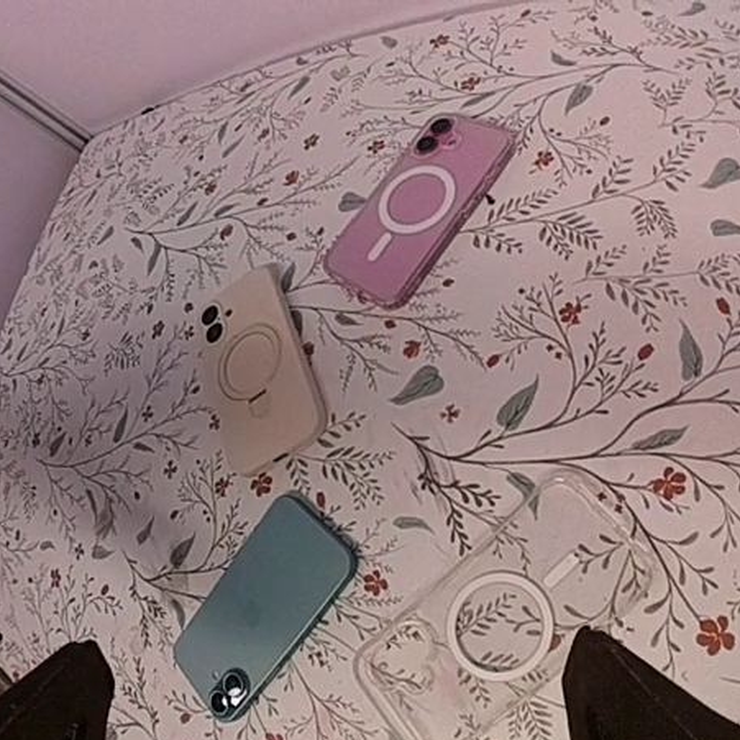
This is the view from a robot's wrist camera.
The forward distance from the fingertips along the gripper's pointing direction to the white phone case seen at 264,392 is 0.27 meters.
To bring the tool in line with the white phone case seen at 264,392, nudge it left.
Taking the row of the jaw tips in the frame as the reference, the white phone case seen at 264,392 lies above it.
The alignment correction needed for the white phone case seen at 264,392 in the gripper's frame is 0.04 meters left and 0.07 meters down.
